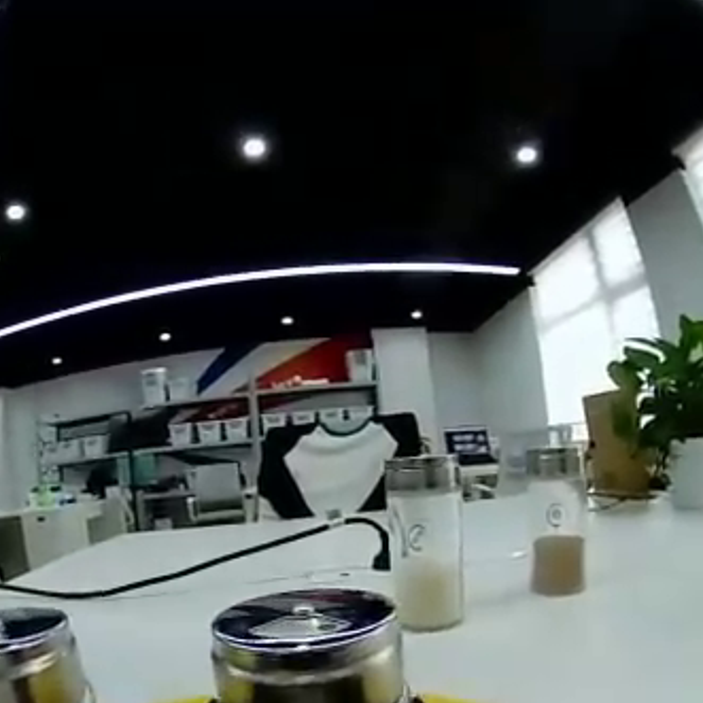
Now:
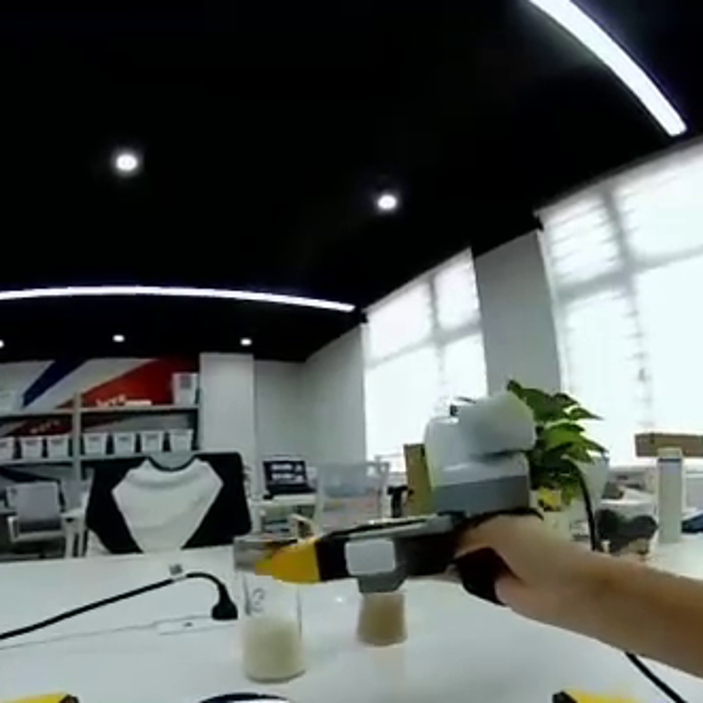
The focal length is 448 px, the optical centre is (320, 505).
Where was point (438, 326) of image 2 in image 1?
[604, 282]
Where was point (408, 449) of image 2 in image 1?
[586, 401]
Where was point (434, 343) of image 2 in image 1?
[603, 300]
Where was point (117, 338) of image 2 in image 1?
[286, 321]
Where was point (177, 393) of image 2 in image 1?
[353, 371]
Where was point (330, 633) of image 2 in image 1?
[500, 586]
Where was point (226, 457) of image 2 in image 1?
[400, 419]
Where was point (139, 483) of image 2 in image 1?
[311, 449]
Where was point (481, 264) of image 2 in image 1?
[634, 212]
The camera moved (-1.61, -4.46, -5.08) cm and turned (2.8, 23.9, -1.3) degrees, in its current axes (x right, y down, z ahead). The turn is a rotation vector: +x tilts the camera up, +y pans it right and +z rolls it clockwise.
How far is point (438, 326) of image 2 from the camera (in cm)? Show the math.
Same point in image 1: (604, 282)
Lens distortion: too large to triangulate
Depth by eye: about 336.6 cm
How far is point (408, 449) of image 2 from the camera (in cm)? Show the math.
Same point in image 1: (586, 401)
Lens distortion: too large to triangulate
Depth by eye: about 120.2 cm
